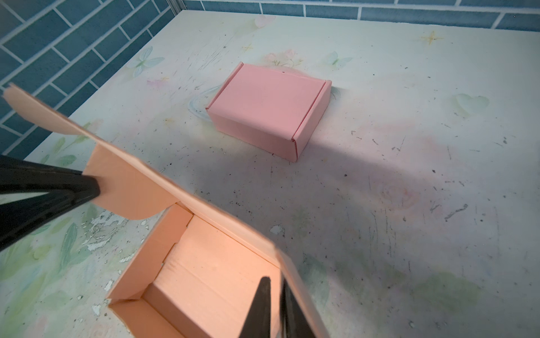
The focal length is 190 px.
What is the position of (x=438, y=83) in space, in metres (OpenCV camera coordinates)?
(0.232, -0.124, 0.270)

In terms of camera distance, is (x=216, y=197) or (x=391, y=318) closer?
(x=391, y=318)

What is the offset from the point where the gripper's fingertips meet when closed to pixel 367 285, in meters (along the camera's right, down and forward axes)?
(0.091, 0.049, 0.092)

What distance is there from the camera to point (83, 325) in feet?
0.75

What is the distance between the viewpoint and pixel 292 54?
14.54 inches

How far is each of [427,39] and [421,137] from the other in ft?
0.63

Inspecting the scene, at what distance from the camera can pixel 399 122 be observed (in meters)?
0.26

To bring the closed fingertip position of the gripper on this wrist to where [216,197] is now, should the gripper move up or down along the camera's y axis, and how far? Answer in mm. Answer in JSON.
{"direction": "up", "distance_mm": 23}

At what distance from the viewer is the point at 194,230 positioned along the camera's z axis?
0.24m

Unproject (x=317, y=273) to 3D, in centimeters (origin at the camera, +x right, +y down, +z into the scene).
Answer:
(4.4, 9.4, 20.0)

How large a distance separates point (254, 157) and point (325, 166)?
102 mm

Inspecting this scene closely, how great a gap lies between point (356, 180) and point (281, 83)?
0.16m

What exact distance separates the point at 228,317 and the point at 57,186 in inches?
6.90

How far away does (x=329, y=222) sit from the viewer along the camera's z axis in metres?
0.22

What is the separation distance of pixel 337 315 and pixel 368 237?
0.08m

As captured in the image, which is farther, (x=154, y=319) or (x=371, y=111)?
(x=371, y=111)

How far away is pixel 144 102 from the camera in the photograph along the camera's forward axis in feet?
1.33

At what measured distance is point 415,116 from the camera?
0.26 m

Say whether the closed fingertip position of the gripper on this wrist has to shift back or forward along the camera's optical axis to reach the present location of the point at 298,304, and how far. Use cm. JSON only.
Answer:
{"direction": "back", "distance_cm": 2.1}

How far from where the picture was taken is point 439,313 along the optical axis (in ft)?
0.55

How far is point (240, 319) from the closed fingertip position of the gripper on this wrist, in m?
0.14

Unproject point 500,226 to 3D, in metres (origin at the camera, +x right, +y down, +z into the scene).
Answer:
(0.219, 0.045, 0.184)

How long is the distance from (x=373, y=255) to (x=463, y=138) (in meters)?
0.18

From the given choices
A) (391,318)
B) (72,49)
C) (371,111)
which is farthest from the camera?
(72,49)

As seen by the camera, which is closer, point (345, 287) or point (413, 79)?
point (345, 287)

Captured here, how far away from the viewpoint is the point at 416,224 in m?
0.20

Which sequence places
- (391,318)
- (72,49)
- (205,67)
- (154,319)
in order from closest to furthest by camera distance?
(391,318) → (154,319) → (205,67) → (72,49)
